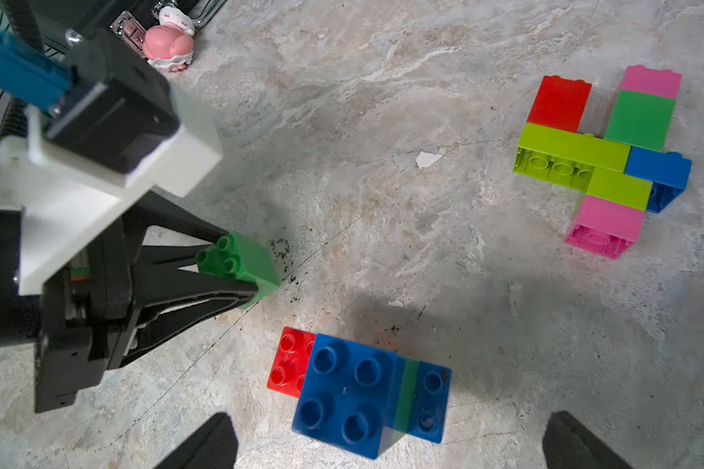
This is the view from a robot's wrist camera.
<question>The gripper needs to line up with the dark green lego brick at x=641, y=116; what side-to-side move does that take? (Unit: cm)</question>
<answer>16.9 cm to the right</answer>
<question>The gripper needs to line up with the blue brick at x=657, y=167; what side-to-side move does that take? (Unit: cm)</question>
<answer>16.8 cm to the right</answer>
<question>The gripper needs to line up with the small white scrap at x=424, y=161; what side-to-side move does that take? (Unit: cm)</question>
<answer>3.3 cm to the right</answer>
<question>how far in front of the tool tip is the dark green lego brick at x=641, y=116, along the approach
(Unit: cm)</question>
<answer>16.9 cm</answer>
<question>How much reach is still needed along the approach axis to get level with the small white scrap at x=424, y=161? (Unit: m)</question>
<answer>0.215 m</answer>
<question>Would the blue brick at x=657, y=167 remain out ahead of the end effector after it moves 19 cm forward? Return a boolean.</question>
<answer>false</answer>
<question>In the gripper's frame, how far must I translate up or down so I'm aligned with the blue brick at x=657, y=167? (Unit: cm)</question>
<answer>3.4 cm up</answer>
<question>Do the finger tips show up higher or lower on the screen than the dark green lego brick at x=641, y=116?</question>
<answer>lower</answer>
